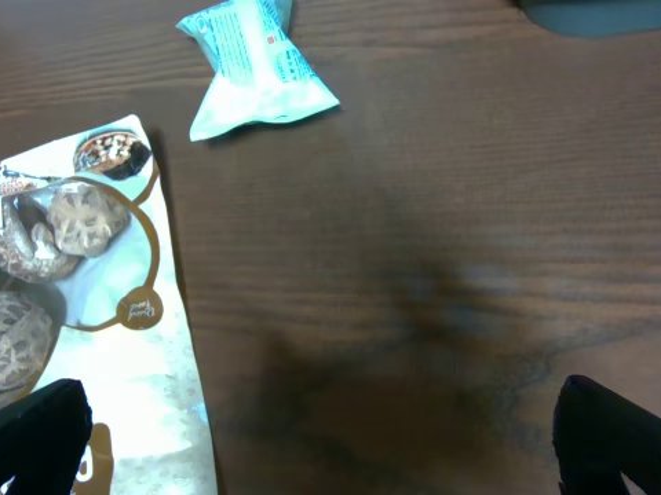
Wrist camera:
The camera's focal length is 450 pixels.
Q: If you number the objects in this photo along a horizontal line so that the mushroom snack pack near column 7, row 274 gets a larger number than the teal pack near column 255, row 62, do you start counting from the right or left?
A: Right
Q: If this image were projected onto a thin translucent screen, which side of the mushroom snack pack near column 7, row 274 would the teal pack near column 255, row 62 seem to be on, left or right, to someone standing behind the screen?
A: Left
